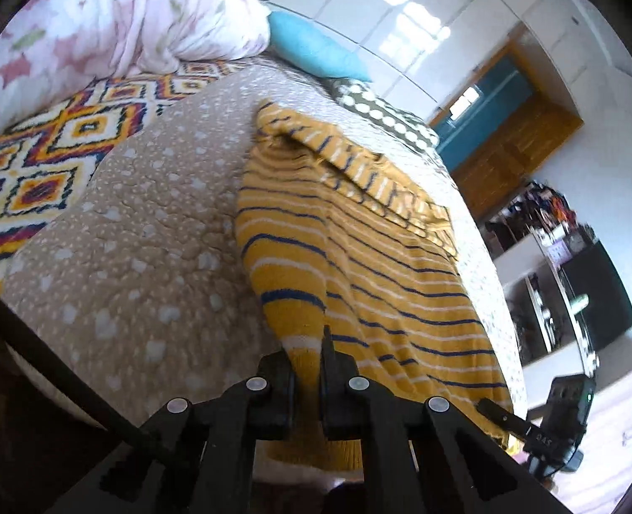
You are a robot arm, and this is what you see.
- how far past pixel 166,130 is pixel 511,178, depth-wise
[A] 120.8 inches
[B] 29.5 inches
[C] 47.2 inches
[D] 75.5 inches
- D
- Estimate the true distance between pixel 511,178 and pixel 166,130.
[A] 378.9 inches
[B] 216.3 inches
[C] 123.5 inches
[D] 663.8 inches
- C
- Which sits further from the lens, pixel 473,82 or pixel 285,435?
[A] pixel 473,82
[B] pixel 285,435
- A
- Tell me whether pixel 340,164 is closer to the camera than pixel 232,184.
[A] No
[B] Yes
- A
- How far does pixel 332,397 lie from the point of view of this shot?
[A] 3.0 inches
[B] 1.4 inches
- A
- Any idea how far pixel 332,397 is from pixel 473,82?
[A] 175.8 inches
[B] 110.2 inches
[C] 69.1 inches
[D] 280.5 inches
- B
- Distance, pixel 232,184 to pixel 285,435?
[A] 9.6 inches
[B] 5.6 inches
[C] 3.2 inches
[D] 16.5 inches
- A
